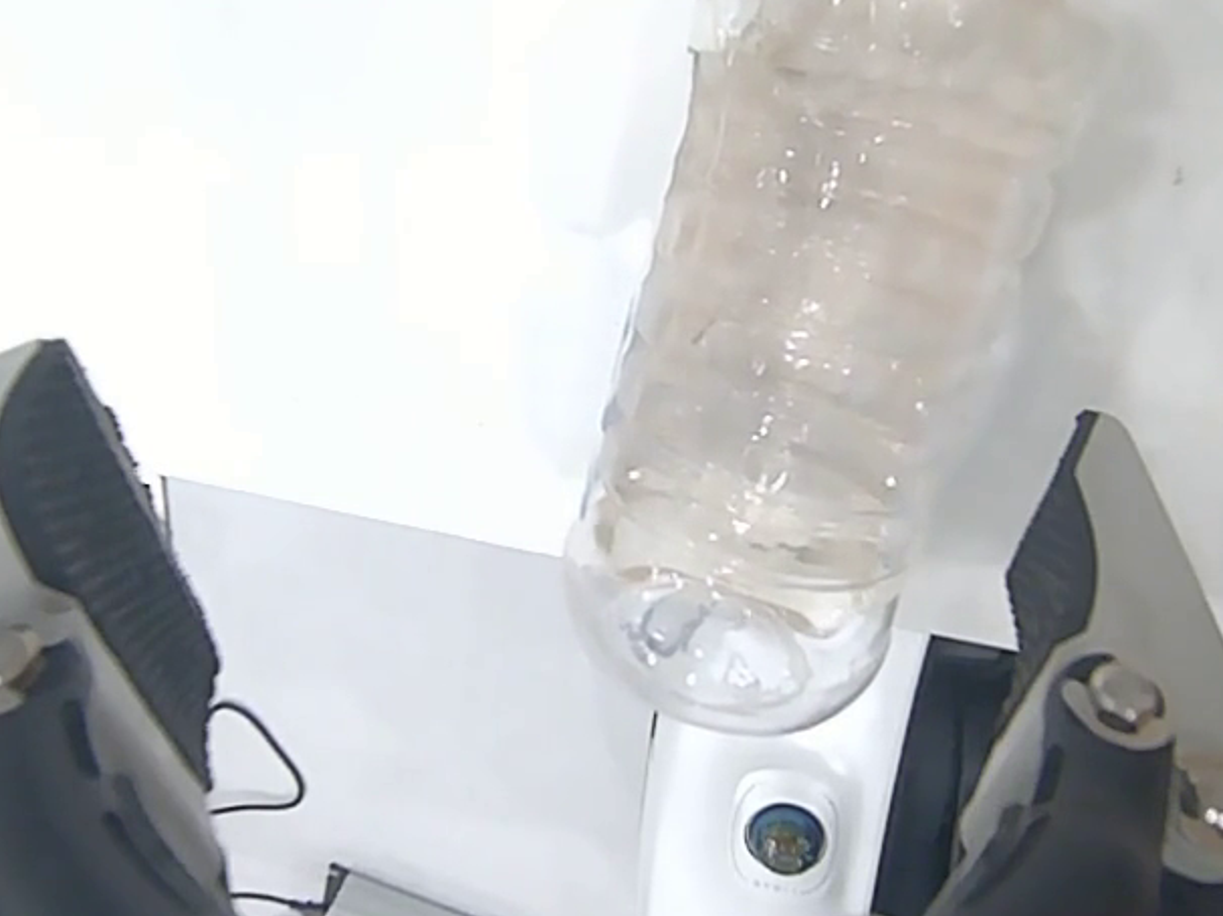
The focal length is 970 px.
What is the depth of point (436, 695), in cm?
107.3
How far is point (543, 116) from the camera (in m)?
0.210
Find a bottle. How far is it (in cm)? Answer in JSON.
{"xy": [895, 55], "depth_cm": 14.0}
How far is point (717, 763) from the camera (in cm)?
59.8
